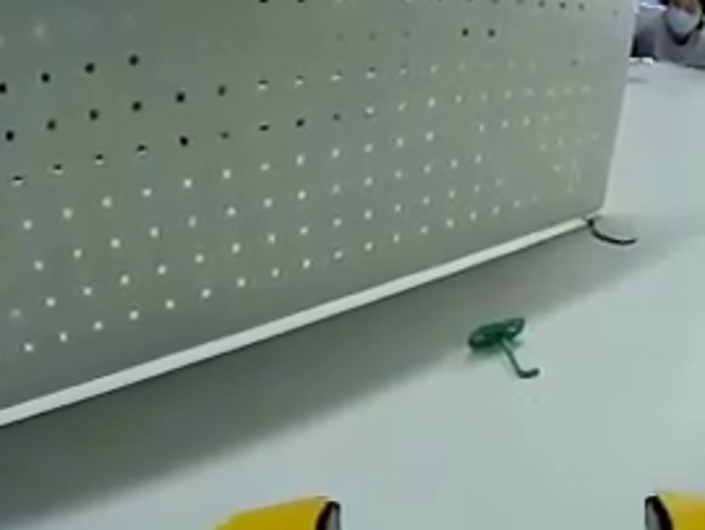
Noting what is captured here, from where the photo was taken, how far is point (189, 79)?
0.964ft

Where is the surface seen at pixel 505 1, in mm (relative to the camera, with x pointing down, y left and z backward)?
(-198, -107, -370)

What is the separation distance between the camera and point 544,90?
1.418 ft

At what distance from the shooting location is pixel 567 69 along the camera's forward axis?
1.428 ft

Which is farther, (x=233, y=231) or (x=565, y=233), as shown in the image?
(x=565, y=233)

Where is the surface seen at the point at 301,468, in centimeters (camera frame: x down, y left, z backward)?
(11.3, 3.3, -29.7)

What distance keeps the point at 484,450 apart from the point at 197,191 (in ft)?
0.75

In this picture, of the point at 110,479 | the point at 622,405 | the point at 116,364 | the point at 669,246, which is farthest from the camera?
the point at 669,246

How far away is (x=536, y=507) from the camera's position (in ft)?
0.86

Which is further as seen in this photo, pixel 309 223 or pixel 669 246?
pixel 669 246

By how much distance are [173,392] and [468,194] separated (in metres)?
0.28

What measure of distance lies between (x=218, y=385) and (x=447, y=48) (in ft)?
0.92

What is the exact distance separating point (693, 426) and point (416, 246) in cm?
25.0

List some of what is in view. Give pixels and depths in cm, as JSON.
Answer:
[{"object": "white table", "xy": [688, 364], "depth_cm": 34.6}]

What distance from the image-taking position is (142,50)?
0.895 feet

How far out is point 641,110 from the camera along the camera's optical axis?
102.2cm

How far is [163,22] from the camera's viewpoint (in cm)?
27.0

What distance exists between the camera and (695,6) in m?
1.72
